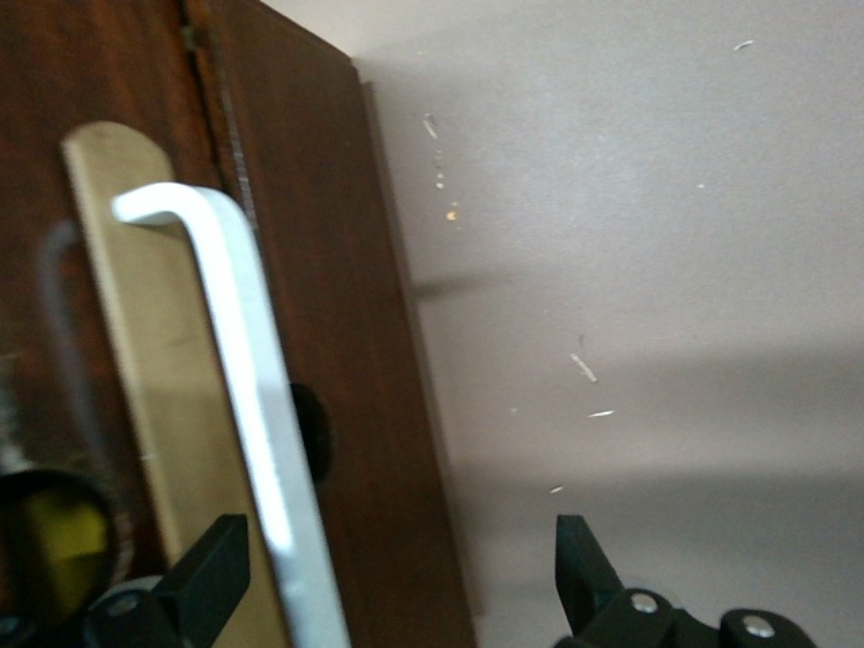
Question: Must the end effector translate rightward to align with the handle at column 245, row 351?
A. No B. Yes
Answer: A

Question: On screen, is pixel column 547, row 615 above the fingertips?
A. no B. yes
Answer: A

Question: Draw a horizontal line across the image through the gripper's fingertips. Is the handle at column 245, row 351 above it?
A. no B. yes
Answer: B

